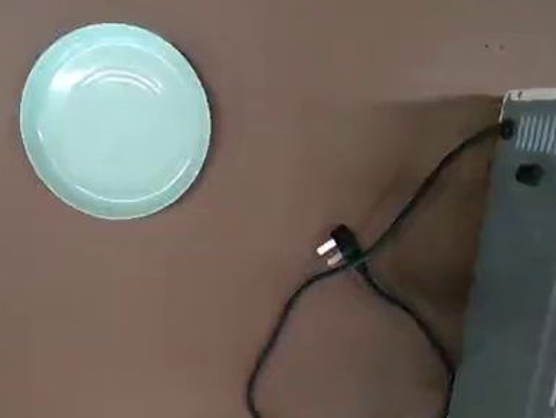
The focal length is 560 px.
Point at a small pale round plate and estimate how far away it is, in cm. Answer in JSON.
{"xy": [114, 108], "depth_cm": 54.6}
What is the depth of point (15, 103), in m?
0.553
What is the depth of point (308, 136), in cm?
55.8
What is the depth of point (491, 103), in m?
0.546
